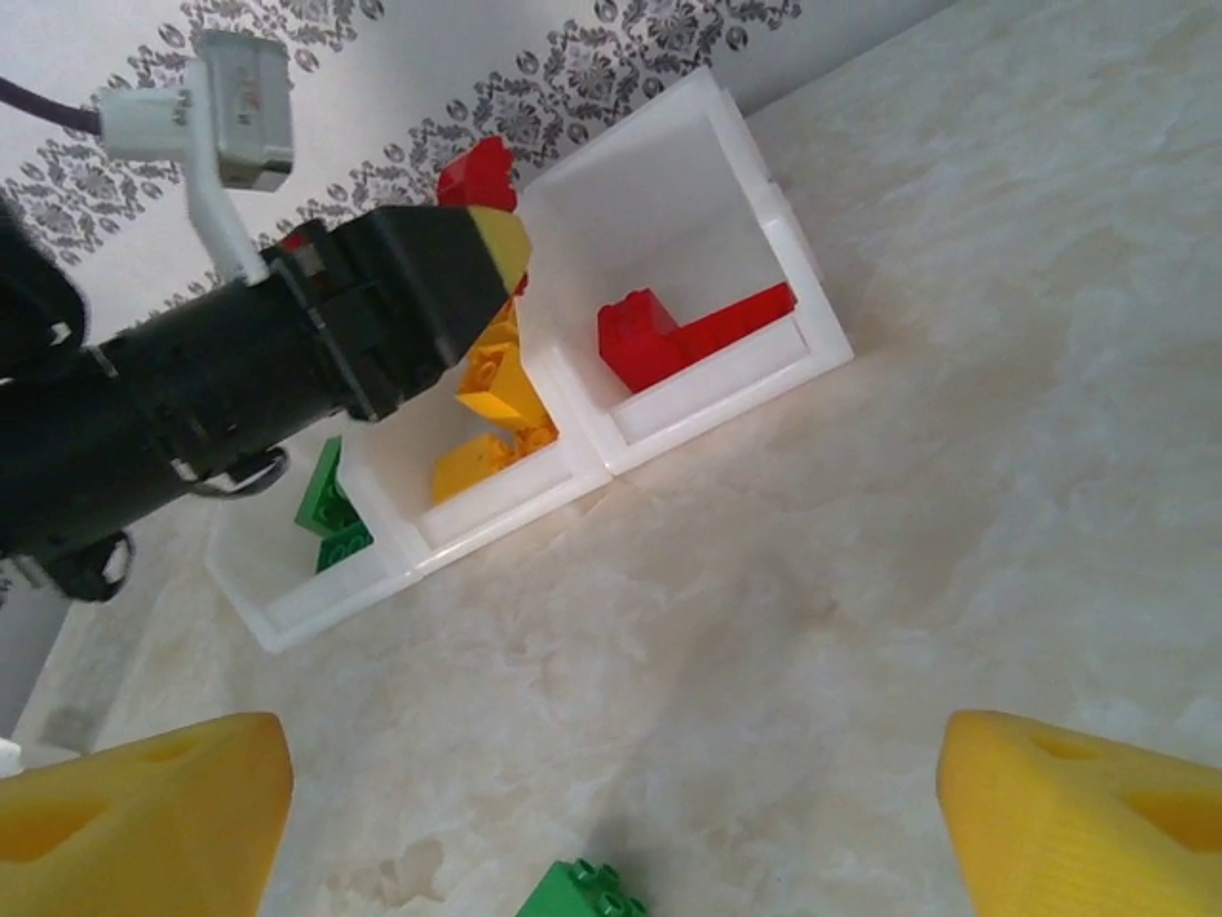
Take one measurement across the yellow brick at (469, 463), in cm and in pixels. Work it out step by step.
True size: about 4.5 cm
Edge pixels: (434, 483), (504, 445)
Size in pixels = sqrt((504 - 434)^2 + (483 - 445)^2) = 80 px
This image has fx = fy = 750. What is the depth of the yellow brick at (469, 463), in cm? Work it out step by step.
Distance = focal length * true size / size in pixels = 750 * 4.5 / 80 = 42.2 cm
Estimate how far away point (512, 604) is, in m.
0.39
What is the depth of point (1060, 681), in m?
0.24
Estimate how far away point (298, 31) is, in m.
0.46
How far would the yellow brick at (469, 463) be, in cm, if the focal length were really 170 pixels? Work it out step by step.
Distance = focal length * true size / size in pixels = 170 * 4.5 / 80 = 9.6 cm
